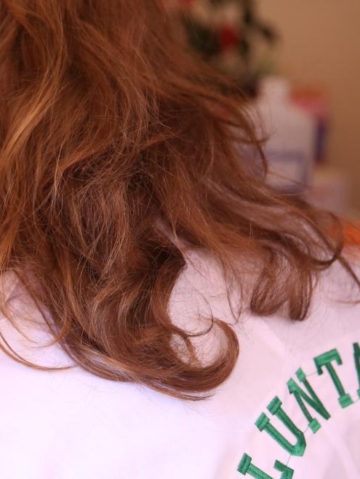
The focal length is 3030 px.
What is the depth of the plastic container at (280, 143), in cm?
226.8
